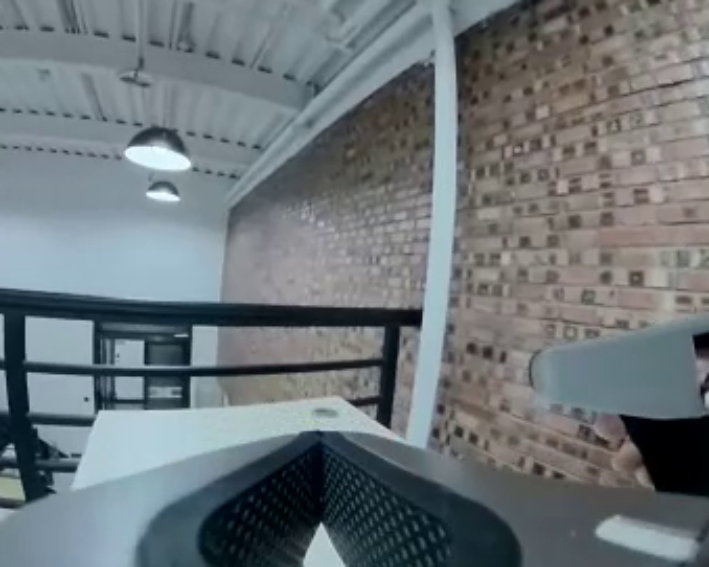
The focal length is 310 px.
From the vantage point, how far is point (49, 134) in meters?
2.838

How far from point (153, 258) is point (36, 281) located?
2002mm

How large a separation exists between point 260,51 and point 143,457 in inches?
117.13

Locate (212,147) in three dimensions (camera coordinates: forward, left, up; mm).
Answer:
(4181, 2070, 2024)

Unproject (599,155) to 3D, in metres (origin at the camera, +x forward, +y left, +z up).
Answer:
(0.872, -0.805, 0.409)

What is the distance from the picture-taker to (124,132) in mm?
3440

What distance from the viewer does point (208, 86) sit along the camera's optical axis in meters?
2.311

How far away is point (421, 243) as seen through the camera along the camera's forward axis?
1.570 meters

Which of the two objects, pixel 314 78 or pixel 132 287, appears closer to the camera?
pixel 314 78

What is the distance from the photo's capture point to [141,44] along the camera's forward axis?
1.635 m

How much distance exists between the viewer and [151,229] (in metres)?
4.700

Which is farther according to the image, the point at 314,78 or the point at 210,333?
the point at 210,333

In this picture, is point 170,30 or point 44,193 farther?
point 44,193

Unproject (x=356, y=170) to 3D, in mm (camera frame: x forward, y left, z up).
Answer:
(2125, -22, 782)

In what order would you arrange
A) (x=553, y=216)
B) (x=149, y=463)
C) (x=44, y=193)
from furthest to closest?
(x=44, y=193) → (x=553, y=216) → (x=149, y=463)

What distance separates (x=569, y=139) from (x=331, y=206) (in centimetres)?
173.0

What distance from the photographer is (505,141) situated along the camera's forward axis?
1180mm

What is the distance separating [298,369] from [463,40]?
173.5 cm

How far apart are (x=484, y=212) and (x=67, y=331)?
6202 mm

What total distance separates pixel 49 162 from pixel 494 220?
616.4cm

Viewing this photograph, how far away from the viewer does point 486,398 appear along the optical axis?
1.178 meters

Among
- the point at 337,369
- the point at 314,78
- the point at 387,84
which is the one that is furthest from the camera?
the point at 314,78

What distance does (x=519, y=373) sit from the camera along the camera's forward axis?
42.46 inches
